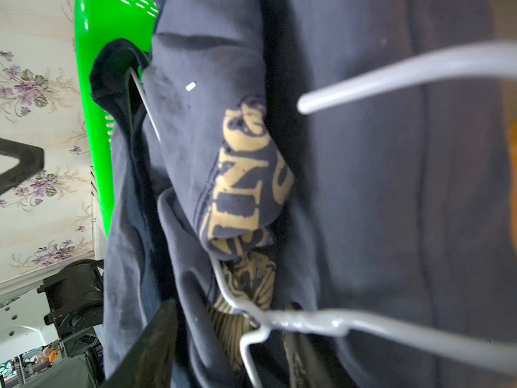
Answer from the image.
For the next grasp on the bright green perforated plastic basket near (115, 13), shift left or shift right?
Left
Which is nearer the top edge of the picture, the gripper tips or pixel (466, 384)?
The gripper tips
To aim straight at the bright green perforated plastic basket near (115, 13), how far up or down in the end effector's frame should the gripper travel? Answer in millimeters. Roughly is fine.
Up: 114 millimetres
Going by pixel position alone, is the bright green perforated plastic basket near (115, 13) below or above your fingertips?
Above
